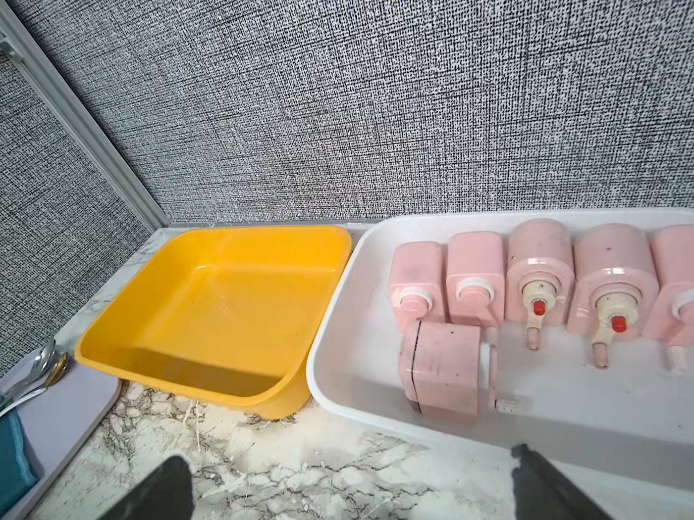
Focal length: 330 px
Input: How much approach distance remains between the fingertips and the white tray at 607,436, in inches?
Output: About 5.1 in.
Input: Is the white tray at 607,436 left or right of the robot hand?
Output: My answer: right.
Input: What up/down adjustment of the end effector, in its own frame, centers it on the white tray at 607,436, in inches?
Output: It's 5.3 in down.
